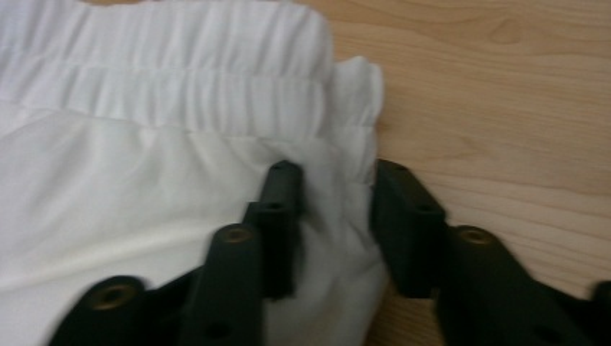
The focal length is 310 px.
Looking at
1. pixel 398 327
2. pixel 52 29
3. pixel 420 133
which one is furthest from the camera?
pixel 52 29

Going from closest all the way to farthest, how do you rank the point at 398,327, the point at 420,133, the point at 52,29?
the point at 398,327, the point at 420,133, the point at 52,29

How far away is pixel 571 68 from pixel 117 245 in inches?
7.10

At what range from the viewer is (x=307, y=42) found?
13.4 centimetres

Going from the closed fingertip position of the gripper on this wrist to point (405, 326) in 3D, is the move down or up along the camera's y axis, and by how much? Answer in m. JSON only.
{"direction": "down", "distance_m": 0.041}

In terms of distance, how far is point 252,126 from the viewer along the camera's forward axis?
123mm

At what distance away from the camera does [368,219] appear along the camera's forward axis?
0.316 feet

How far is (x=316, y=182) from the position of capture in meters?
0.099

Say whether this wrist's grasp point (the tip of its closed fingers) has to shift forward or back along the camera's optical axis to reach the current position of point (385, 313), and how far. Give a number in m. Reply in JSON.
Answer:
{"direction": "back", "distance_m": 0.024}

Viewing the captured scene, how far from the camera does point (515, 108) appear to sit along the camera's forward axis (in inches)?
4.77

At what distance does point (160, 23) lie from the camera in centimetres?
16.0

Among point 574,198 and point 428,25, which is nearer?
point 574,198

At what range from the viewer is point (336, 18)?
15.0cm

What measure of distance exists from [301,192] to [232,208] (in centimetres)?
2.4

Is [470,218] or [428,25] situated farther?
[428,25]

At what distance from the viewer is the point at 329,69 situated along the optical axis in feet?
0.417

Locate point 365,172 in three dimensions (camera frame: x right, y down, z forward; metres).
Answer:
(0.020, 0.000, 0.102)

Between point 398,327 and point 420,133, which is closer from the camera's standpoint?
point 398,327

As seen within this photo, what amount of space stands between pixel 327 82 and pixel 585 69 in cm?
10.2

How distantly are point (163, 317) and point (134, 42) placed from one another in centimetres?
15.0

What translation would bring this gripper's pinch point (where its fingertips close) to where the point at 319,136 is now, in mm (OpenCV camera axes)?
(-4, -19, -1)

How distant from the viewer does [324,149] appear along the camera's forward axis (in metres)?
0.105

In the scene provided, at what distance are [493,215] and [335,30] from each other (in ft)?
0.335

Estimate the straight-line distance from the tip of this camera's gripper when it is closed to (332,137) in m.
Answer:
0.019

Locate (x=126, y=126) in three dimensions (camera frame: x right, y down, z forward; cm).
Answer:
(-7.6, -2.0, 13.3)

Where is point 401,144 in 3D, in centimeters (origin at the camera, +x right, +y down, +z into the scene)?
(3.8, -1.1, 12.3)

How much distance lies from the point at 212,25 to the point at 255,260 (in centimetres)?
13.1
